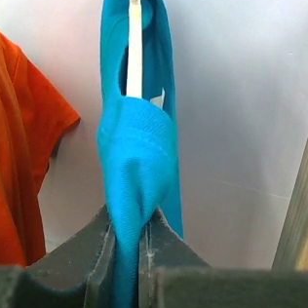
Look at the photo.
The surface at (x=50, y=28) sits 44.6 centimetres from the camera.
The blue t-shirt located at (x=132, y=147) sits 11.7 centimetres from the camera.
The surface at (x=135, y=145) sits 11.8 centimetres from the camera.
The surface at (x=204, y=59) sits 39.4 centimetres from the camera.
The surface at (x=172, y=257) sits 8.6 centimetres from the camera.
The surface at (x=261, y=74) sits 38.0 centimetres from the camera.
